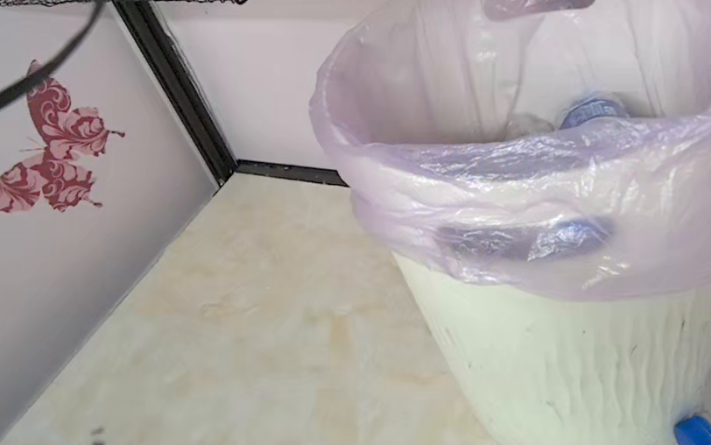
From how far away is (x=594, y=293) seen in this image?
26.5 cm

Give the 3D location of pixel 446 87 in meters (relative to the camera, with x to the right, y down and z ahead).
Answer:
(0.077, -0.108, 0.482)

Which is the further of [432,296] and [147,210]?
[147,210]

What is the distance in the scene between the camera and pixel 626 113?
0.461 m

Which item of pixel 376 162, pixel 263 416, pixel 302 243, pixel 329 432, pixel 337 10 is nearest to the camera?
pixel 376 162

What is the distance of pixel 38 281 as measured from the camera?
776 millimetres

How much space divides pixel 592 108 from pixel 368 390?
1.037ft

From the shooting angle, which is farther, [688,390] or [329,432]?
[329,432]

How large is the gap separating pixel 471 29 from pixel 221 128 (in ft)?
1.799

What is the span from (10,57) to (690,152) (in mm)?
727

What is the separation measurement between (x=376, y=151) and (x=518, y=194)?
0.076 meters

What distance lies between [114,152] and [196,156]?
5.15 inches

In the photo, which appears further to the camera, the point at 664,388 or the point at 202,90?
the point at 202,90

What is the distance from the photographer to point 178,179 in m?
0.910

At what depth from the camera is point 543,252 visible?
0.259m

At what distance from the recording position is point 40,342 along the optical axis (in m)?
0.789

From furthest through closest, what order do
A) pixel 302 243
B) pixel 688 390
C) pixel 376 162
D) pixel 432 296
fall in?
pixel 302 243 → pixel 688 390 → pixel 432 296 → pixel 376 162

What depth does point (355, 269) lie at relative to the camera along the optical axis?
27.02 inches

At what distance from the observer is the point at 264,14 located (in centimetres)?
71.9

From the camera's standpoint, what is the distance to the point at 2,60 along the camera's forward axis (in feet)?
2.282

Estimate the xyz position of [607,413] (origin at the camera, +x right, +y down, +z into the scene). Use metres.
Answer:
(0.166, 0.115, 0.387)

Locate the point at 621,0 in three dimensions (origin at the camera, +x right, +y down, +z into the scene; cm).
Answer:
(20.0, -15.6, 40.8)

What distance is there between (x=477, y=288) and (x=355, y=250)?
0.389 m
